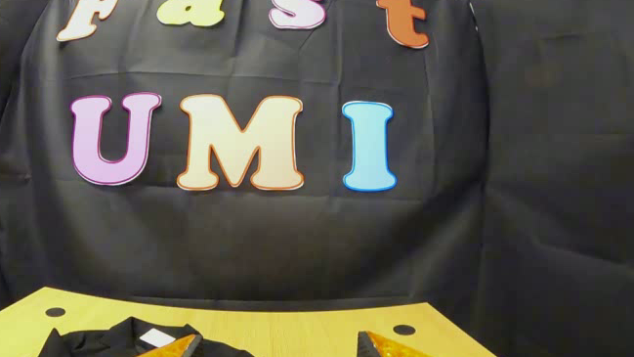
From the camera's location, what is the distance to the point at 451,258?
950 mm

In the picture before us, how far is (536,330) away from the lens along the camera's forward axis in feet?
2.283

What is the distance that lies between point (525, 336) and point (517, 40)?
42.31 inches

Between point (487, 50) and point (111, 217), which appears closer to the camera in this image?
point (111, 217)

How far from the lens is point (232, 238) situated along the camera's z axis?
0.817 metres

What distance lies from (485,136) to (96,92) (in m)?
1.251

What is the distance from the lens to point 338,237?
877 millimetres

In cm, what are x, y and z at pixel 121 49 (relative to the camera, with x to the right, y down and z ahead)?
(-59.2, -49.5, 81.4)

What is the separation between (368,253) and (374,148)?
34.2cm

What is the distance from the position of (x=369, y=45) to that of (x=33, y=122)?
1114mm

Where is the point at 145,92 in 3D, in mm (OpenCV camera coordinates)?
(-482, -301, 810)

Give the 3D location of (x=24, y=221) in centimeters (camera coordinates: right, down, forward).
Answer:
(-89.0, 11.3, 67.6)

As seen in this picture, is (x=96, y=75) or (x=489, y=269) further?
(x=489, y=269)

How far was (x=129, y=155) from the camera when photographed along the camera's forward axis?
0.781 metres

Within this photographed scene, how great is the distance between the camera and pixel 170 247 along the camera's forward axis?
779 mm

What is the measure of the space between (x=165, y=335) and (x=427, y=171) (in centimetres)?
84.4

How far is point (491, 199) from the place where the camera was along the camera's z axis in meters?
0.964

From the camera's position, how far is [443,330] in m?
0.587

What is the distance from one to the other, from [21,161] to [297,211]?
89.5cm

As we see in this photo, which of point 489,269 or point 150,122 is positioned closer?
point 150,122

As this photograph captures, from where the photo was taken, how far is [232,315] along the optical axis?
0.647 m
